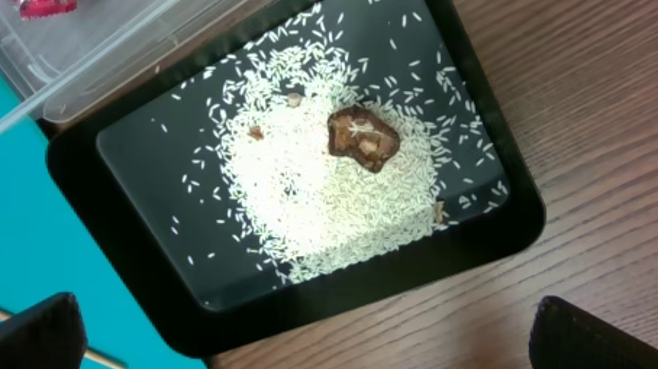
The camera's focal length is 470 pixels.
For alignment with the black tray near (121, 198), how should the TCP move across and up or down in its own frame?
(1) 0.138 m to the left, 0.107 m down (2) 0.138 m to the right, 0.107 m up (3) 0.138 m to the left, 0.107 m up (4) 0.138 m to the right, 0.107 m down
1

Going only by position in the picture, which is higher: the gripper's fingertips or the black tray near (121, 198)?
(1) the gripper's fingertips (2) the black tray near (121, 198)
2

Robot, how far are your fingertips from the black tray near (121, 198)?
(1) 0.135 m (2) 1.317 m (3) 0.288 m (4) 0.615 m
3

